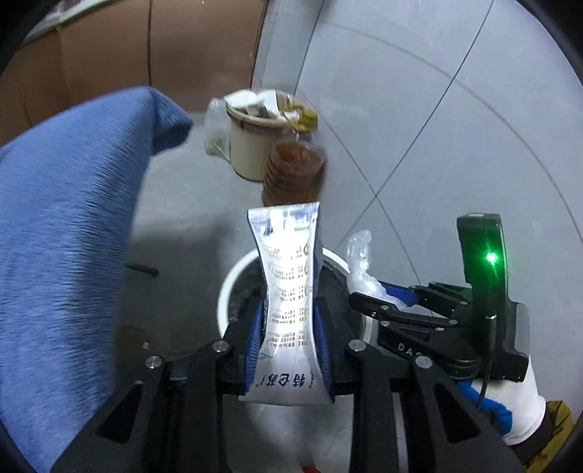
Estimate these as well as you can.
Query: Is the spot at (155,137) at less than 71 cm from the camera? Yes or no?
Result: yes
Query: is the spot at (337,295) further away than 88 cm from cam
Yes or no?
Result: no
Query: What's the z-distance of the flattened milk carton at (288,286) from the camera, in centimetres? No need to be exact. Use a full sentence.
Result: Relative to the camera, the flattened milk carton at (288,286) sits at a depth of 12 cm.
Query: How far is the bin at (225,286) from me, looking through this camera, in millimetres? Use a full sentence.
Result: The bin at (225,286) sits 325 mm from the camera.
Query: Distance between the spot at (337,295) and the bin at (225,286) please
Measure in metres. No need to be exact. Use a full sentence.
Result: The real-world distance between the spot at (337,295) and the bin at (225,286) is approximately 0.21 m.
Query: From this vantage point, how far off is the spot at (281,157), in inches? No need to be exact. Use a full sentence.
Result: The spot at (281,157) sits 23 in from the camera.
